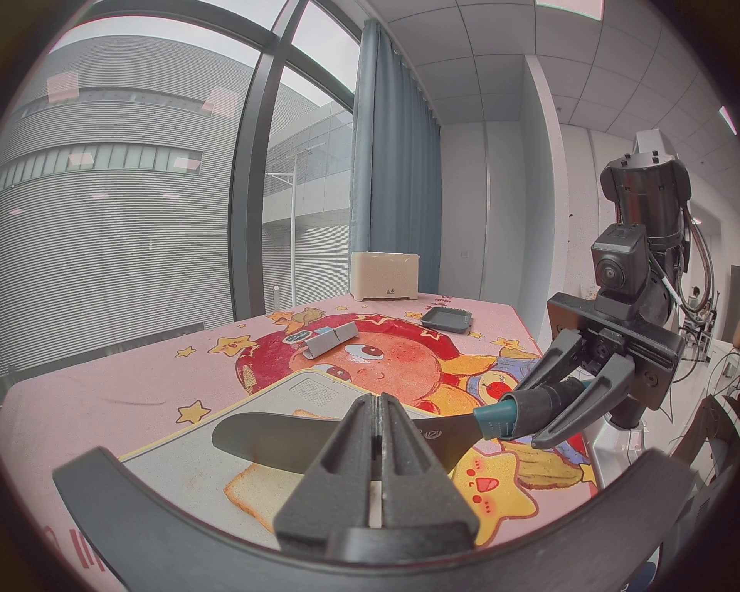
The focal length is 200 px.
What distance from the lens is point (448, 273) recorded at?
256.3cm

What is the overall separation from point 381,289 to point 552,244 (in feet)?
4.704

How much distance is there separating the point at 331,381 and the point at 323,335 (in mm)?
93

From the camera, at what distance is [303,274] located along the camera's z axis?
1.026 metres

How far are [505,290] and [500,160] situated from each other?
163.2 centimetres

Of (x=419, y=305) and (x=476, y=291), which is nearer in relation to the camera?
(x=419, y=305)

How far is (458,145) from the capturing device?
7.127ft

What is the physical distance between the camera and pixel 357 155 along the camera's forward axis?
3.326 ft

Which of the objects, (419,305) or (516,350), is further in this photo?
(419,305)

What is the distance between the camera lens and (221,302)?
0.712 meters

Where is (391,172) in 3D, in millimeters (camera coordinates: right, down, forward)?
(119, -699, 1057)

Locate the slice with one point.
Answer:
(263, 486)

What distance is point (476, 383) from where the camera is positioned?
227mm

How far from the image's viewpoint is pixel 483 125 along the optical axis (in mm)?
1947

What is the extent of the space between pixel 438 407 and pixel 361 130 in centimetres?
132.7

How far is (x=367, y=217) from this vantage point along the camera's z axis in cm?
105.4

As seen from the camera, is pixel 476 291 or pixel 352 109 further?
pixel 476 291

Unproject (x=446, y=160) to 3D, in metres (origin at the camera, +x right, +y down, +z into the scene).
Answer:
(1.011, -1.780, 2.288)
